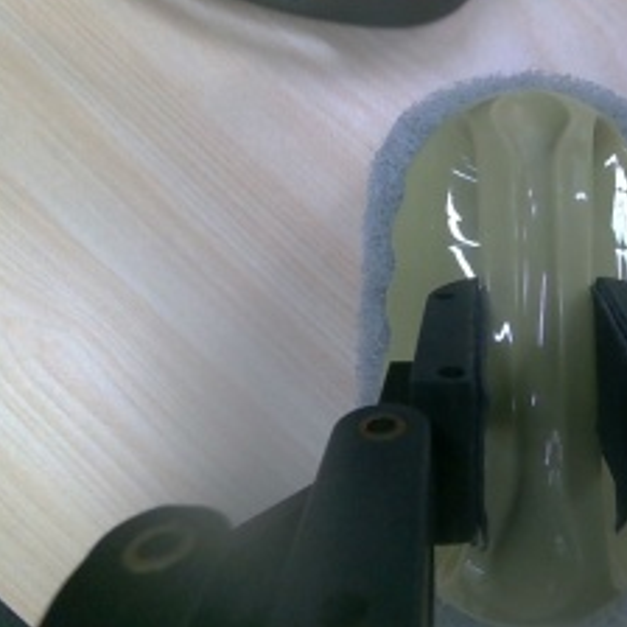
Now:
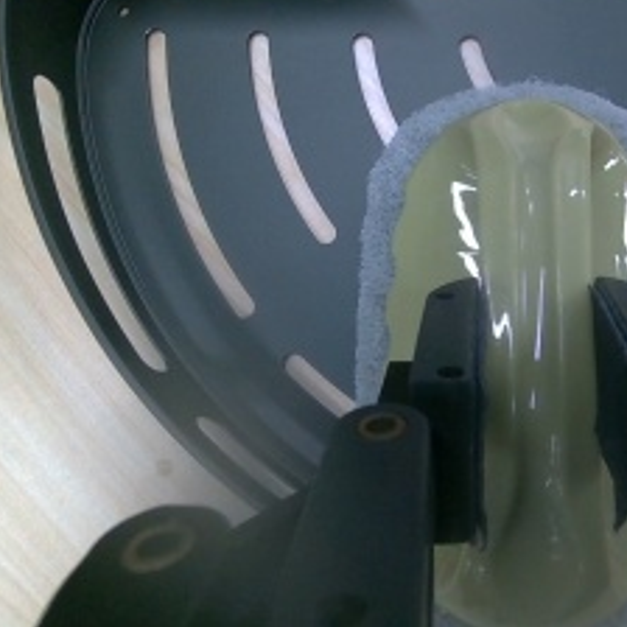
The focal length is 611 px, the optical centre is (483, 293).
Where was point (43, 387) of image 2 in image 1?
out of view
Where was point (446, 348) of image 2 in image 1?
on the gripper
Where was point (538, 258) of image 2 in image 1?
moved
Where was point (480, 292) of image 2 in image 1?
moved
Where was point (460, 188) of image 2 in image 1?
moved
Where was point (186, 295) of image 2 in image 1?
out of view
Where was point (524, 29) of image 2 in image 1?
out of view
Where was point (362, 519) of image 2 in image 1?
on the gripper
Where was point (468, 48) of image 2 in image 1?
out of view
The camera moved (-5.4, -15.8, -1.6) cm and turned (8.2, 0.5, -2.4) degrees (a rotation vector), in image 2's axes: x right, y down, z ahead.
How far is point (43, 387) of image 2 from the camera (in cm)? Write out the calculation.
Same point in image 1: out of view, so can't triangulate
Estimated depth ≈ 22.4 cm
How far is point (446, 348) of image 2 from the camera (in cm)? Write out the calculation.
Same point in image 1: it moves with the camera, so can't triangulate
Estimated depth ≈ 8.3 cm
